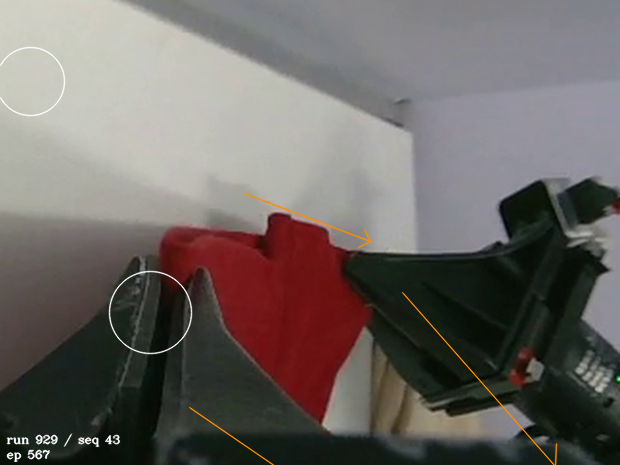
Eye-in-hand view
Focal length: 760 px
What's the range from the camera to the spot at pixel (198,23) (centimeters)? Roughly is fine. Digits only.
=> 30
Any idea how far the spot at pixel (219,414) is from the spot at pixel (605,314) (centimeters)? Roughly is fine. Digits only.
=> 73
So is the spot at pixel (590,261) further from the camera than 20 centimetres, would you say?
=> yes
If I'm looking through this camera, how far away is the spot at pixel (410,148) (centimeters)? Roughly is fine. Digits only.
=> 72
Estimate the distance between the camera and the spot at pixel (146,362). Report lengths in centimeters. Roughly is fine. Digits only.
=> 9
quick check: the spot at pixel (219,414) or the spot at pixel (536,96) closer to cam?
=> spot at pixel (219,414)
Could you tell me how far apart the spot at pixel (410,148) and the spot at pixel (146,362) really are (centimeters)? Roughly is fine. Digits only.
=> 64
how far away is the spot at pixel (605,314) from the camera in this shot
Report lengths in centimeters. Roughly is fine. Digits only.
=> 75
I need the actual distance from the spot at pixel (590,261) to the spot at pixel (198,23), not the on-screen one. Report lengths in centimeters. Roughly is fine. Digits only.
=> 23
